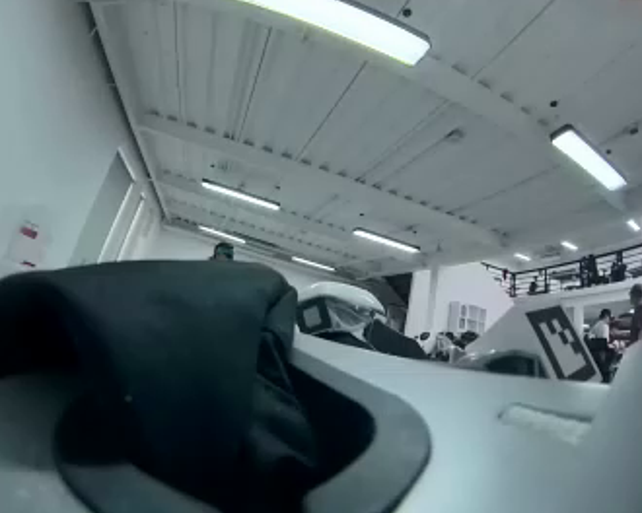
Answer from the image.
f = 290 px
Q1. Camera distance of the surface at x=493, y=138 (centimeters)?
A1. Depth: 259.4 centimeters.

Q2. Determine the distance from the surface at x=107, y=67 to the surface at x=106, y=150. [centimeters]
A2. Somewhere around 103.2 centimeters.

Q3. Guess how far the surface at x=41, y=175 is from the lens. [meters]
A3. Looks like 1.598 meters.

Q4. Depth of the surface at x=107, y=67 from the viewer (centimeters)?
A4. Roughly 191.4 centimeters.

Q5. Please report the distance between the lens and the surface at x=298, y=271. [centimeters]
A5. That's 728.5 centimeters.

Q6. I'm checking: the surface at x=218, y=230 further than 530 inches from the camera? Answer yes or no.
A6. No.

